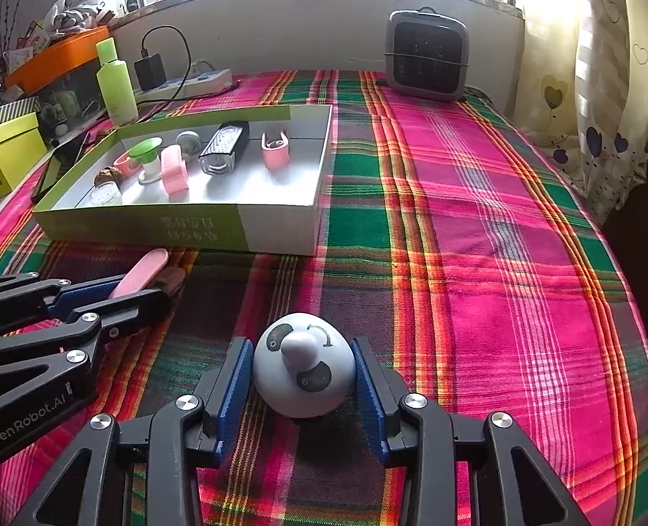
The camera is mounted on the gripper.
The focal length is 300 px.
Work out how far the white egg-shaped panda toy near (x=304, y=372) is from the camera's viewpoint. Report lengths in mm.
97 millimeters or so.
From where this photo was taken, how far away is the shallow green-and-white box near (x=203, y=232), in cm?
It's about 15.8 centimeters away.
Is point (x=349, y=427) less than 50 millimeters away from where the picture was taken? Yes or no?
No
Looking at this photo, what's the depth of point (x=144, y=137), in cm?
It's roughly 26.0 centimeters from the lens.
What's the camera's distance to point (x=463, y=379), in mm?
Roughly 117 millimeters from the viewpoint.
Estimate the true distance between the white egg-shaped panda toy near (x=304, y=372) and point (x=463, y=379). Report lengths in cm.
About 7.5 centimeters, straight-line.
